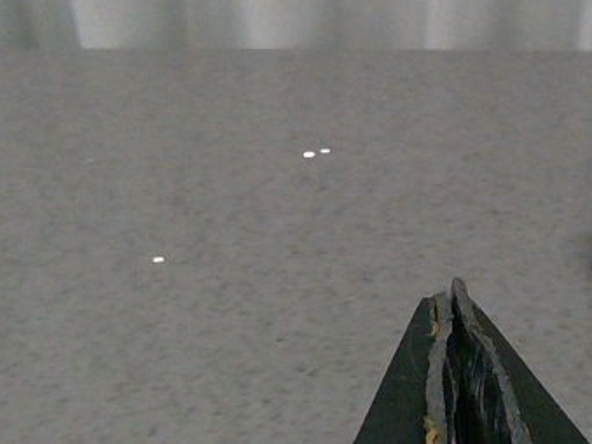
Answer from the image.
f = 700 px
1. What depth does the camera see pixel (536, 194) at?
It's 42.4 centimetres away.
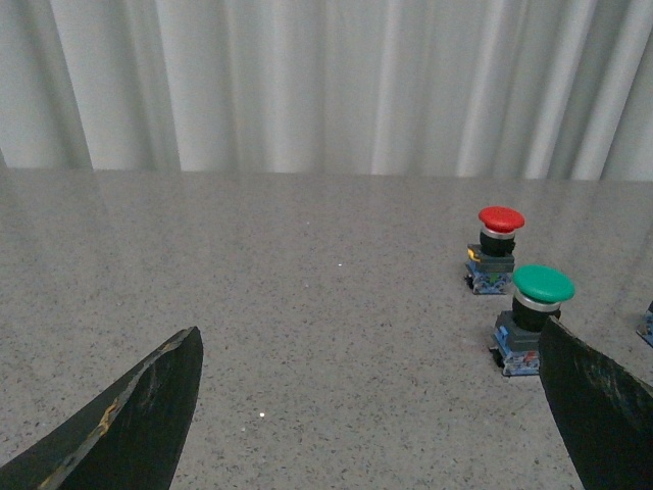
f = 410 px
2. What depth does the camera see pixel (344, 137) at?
It's 65.9 centimetres away.
